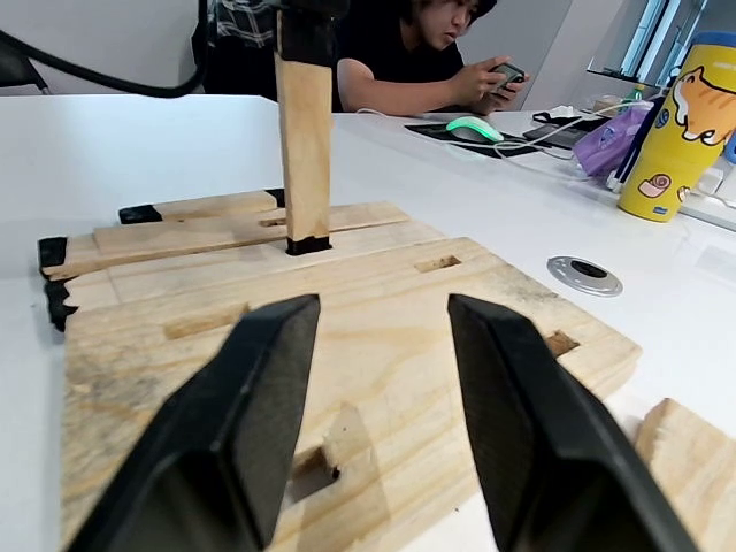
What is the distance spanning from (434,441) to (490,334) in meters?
0.068

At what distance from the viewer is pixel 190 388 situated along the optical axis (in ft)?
0.200

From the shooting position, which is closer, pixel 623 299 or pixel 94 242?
pixel 94 242

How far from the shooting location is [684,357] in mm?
223

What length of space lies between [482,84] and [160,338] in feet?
3.048

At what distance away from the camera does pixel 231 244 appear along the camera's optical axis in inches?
8.63

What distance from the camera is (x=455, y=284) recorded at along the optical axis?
210mm

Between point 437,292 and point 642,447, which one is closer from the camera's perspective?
point 642,447

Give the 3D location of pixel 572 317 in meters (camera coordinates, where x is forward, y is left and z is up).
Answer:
(0.197, -0.112, -0.014)

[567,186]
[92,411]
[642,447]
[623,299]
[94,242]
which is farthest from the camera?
[567,186]

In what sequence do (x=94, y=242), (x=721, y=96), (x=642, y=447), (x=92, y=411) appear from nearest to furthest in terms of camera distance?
(x=92, y=411), (x=642, y=447), (x=94, y=242), (x=721, y=96)

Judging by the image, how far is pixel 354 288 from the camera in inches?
7.60

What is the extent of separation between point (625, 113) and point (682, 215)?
0.187 m

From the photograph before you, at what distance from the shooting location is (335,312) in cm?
17.3

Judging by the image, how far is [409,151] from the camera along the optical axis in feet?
1.871

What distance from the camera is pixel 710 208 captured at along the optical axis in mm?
489

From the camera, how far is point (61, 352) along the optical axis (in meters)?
0.157

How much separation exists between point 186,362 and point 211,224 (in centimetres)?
12.8

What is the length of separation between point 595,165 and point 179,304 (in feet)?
2.183

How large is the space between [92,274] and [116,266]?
0.46 inches

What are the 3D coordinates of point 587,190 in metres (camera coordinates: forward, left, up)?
(0.541, -0.330, 0.158)

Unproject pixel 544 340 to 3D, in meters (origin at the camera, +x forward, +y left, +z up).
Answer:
(0.070, -0.034, -0.010)

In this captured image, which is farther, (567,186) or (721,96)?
(567,186)
